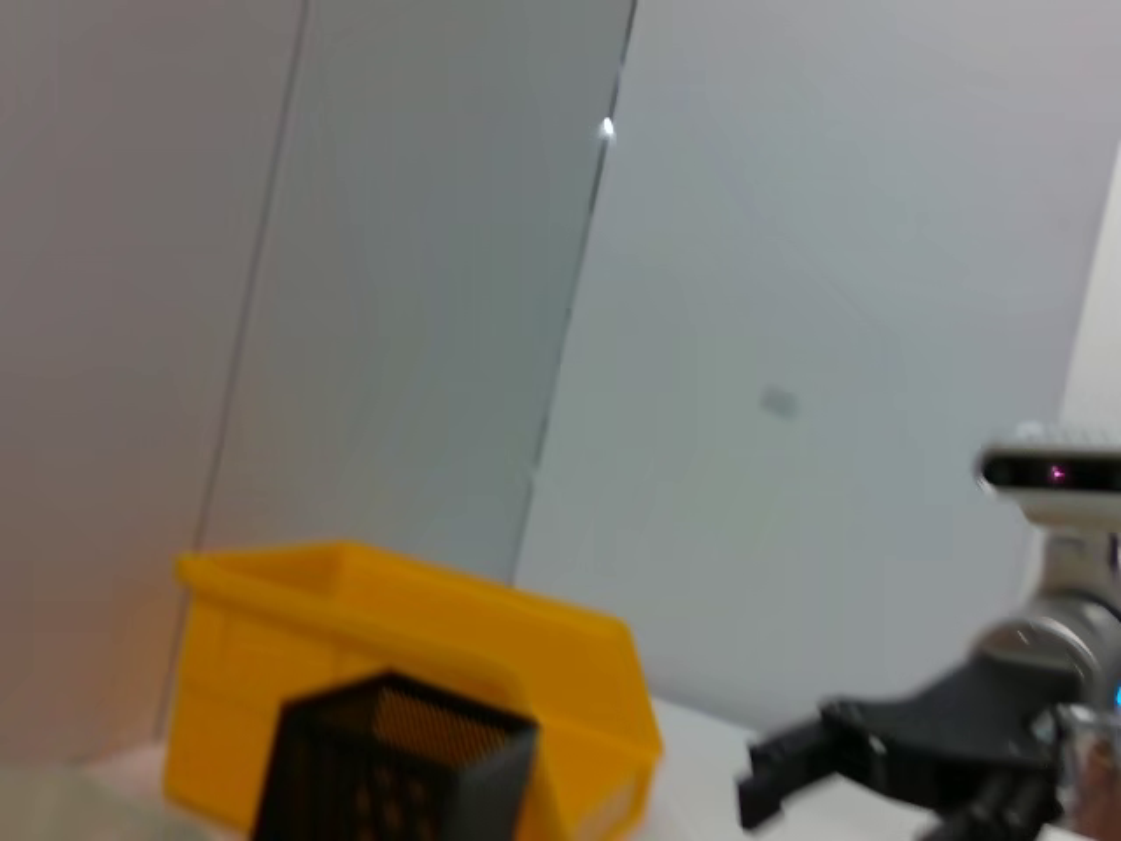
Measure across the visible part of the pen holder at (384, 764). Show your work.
Real size ~ 9.4 cm
Opposite edges: (270, 756), (533, 756)
Size in the image = 533 - 270 = 263 px
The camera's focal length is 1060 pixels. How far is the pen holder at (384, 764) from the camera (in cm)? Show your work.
Distance from the camera = focal length * real size / size in the image = 1060 * 9.4 / 263 = 37.9 cm
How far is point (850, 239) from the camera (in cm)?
85.6
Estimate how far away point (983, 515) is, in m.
0.816
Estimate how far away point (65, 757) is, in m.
0.525
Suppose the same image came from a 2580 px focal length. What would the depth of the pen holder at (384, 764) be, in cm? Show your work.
Distance from the camera = focal length * real size / size in the image = 2580 * 9.4 / 263 = 92.2 cm
